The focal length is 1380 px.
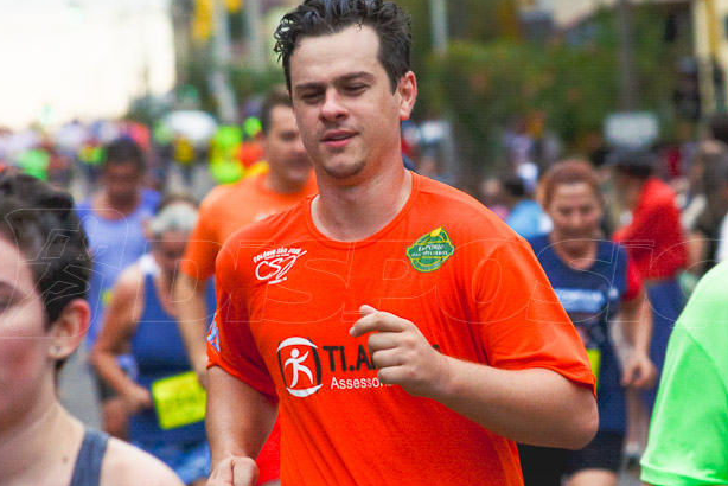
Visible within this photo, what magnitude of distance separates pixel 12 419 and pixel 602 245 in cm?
391

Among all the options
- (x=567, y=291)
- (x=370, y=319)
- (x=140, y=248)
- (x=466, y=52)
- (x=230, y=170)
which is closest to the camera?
(x=370, y=319)

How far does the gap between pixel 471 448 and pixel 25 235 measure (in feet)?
3.52

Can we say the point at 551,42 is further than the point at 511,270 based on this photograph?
Yes

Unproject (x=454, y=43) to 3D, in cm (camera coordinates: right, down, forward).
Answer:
(185, -407, 2798)

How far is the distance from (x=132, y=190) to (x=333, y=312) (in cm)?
570

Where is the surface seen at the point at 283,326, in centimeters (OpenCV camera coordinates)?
(-17, 18, 297)

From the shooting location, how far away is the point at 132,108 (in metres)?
78.6

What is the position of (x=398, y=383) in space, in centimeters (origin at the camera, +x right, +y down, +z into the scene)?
(7, 26, 256)

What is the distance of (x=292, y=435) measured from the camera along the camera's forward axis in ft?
9.84

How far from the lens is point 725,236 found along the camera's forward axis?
7222 millimetres

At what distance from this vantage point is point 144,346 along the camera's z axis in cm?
654

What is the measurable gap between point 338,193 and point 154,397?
142 inches

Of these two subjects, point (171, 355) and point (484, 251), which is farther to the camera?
point (171, 355)

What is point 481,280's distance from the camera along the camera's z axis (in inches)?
113

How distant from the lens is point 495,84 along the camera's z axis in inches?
1169

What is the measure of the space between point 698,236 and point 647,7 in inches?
1099

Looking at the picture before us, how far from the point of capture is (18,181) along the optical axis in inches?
92.8

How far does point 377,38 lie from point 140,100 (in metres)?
74.0

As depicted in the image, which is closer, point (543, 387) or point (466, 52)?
point (543, 387)

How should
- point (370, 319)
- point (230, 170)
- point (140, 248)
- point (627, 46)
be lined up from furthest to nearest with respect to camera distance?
1. point (627, 46)
2. point (230, 170)
3. point (140, 248)
4. point (370, 319)

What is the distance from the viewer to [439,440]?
112 inches

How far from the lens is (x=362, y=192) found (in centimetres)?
298
